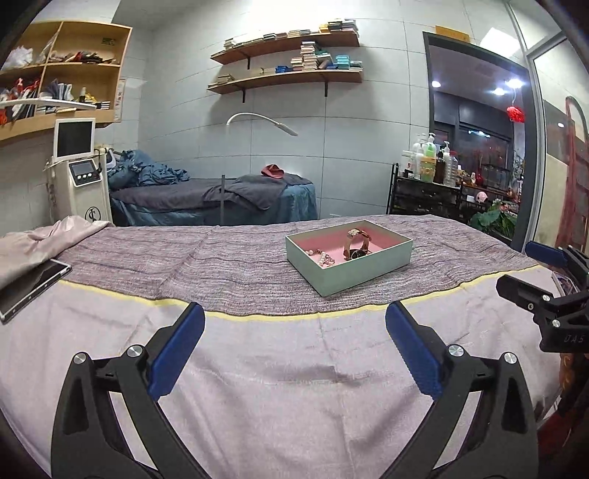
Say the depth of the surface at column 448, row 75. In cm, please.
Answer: 256.0 centimetres.
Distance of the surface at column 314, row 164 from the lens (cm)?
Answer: 156.9 centimetres.
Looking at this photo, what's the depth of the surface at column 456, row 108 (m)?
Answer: 3.170 metres.
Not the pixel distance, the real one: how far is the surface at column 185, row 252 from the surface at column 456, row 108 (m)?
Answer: 5.247 metres.
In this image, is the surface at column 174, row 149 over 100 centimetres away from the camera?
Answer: Yes.
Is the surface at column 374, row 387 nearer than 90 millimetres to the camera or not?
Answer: No.
